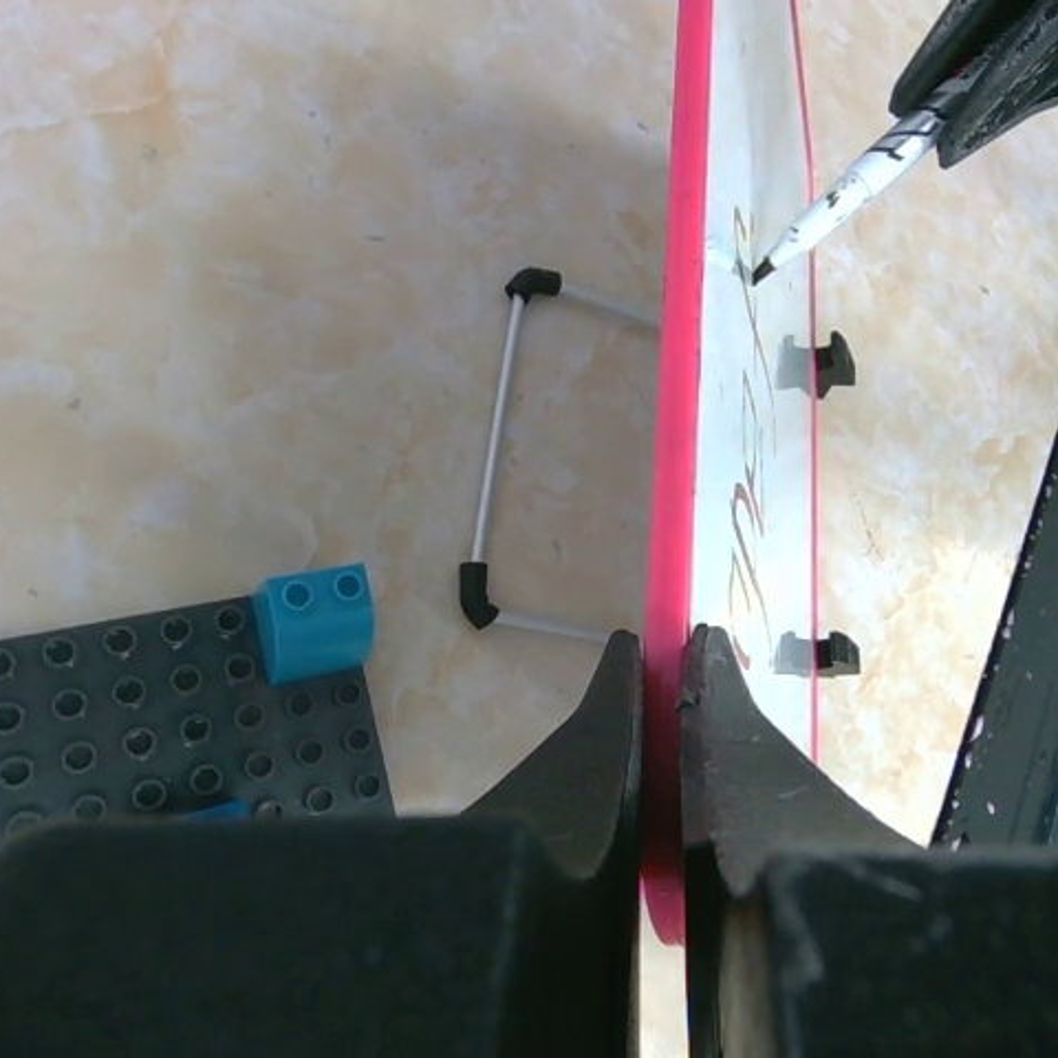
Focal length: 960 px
- the blue brick at [314, 607] breadth: 34 mm
- nearest to cam (the blue brick at [314, 607]|the marker at [904, 144]): the marker
- distance from camera to the dark studded baseplate at [120, 717]: 291 mm
